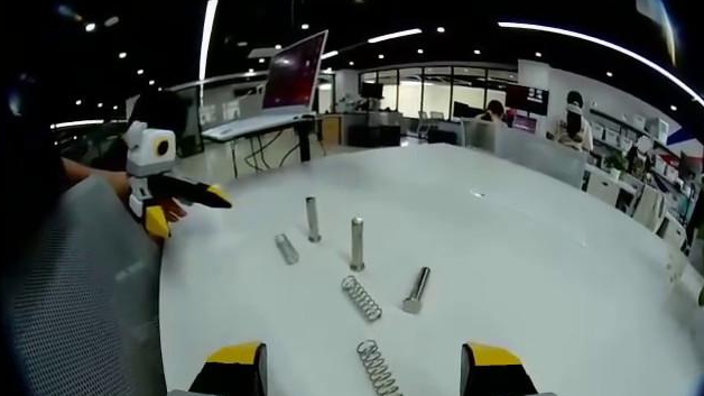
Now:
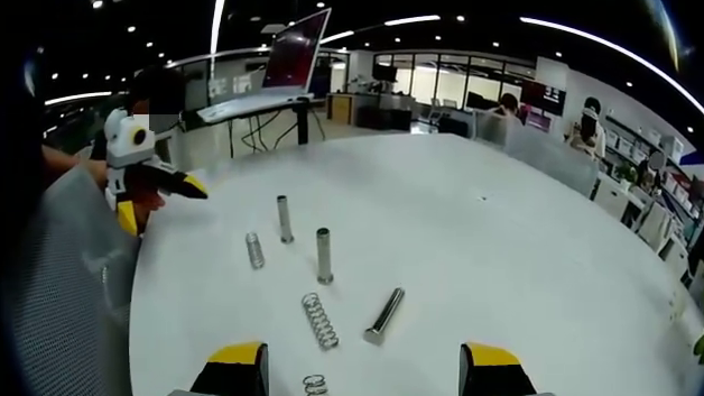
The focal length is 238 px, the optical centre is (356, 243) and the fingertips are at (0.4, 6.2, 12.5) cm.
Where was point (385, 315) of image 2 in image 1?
[418, 286]
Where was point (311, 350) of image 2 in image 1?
[356, 324]
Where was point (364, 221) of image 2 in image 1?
[382, 219]
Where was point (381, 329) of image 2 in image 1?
[417, 297]
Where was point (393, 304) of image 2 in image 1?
[423, 278]
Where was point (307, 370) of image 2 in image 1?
[359, 340]
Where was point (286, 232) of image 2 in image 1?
[313, 232]
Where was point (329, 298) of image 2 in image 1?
[365, 281]
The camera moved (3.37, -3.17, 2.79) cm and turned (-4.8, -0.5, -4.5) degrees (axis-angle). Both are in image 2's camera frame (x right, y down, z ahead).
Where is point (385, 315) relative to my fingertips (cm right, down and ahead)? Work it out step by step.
Match in image 1: (418, 286)
Lens distortion: small
Without the rotation = (418, 286) rotated by (4.8, 0.5, 4.5) degrees = (417, 271)
Parallax in y = 271 - 315 = -44 px
Pixels from centre = 271 - 243 = 28 px
Depth = (focal length * move down - pixels from centre * move ahead) / parallax = (238 * (-3.17) - 28 * 2.79) / (-44) = (-754.46 - 78.12) / (-44) = -832.58 / (-44) = 18.9 cm
Right of the camera ≈ 2.4 cm
Down from the camera ≈ 6.0 cm
Offset = (right, down, depth) - fingertips = (2.4, 6.0, 18.9) - (0.4, 6.2, 12.5) = (2.0, -0.2, 6.4) cm
Between the fingers? no
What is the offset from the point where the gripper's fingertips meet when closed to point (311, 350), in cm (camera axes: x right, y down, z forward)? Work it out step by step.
Match in image 1: (356, 324)
Lens distortion: too large to triangulate
Depth by eye ≈ 17.0 cm
Right of the camera ≈ -3.5 cm
Down from the camera ≈ 8.4 cm
Offset = (right, down, depth) - fingertips = (-3.5, 8.4, 17.0) - (0.4, 6.2, 12.5) = (-3.9, 2.2, 4.5) cm
Between the fingers? no
